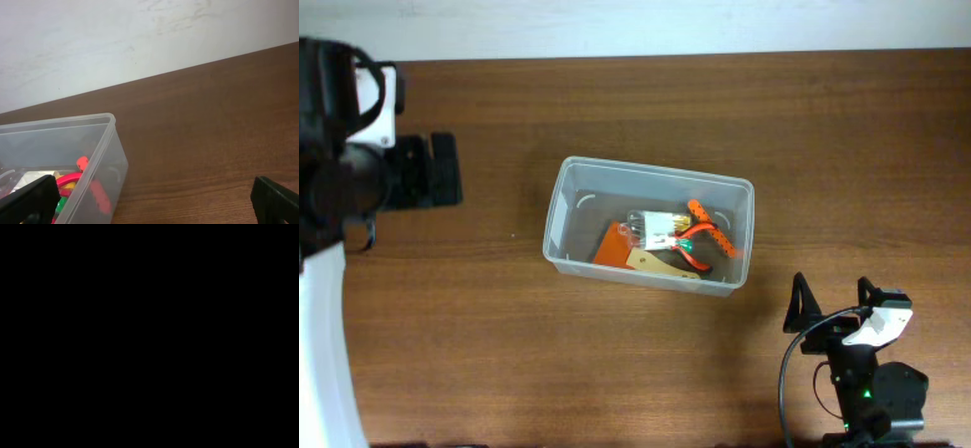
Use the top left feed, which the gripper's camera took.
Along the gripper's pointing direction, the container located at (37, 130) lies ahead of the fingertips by 221 millimeters.
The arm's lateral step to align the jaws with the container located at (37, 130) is 196 millimeters left.
